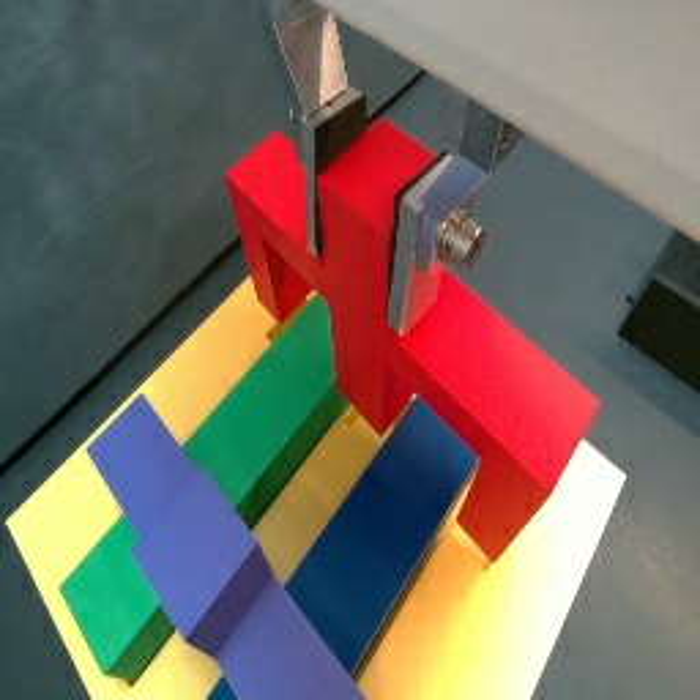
Please tell me the depth of the spot at pixel (463, 444) as seen from the camera. Roughly is fine. Use a full sentence.
Measured from the camera, the spot at pixel (463, 444) is 0.20 metres away.

how much farther is the spot at pixel (135, 348) compared to the spot at pixel (602, 668)
Roughly is fine. Use a full sentence.
Along the optical axis, the spot at pixel (135, 348) is offset behind the spot at pixel (602, 668) by 0.10 metres.

Determine whether the spot at pixel (293, 397) is located at a distance greater than 0.1 metres from the camera. Yes or no?
yes

From this vantage point, how far off is the spot at pixel (572, 490)? Roughly is fine. Use a full sentence.
Seen from the camera, the spot at pixel (572, 490) lies at a depth of 0.22 metres.

